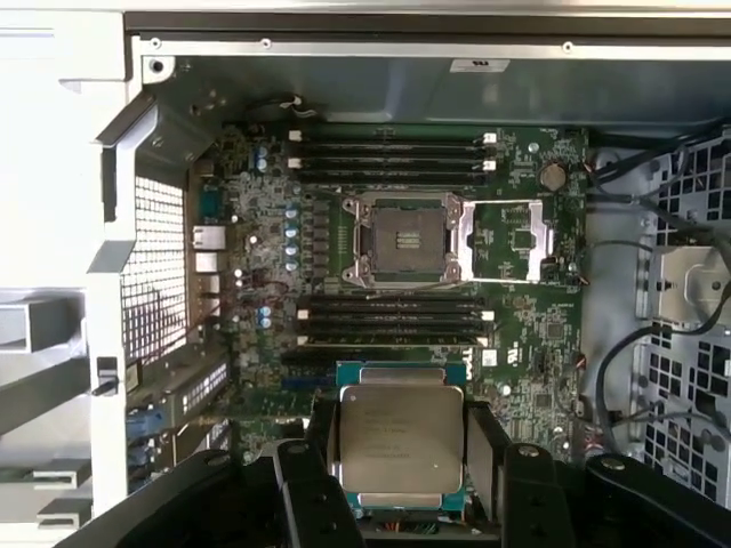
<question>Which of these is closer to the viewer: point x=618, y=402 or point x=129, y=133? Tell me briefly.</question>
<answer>Point x=129, y=133, it seems.</answer>
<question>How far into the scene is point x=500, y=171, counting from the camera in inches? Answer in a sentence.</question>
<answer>It's about 14.1 inches away.</answer>
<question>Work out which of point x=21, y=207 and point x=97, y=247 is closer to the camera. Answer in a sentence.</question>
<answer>That would be point x=97, y=247.</answer>
